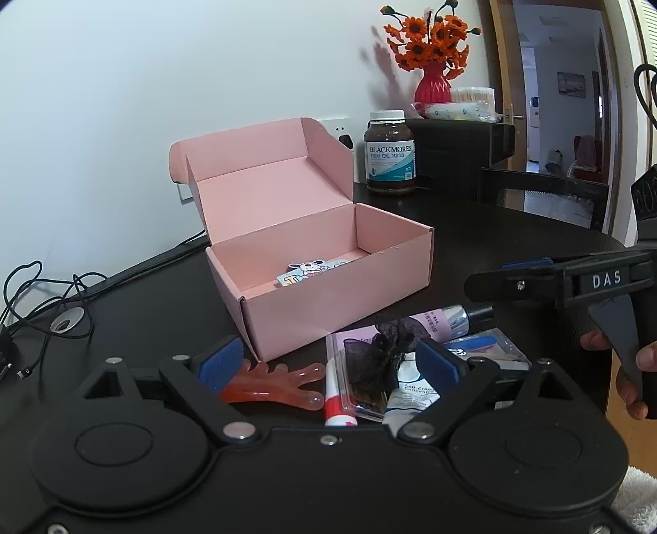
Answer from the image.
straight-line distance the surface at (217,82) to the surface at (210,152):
22 centimetres.
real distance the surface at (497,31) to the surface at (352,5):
102 centimetres.
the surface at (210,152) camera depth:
34 centimetres.
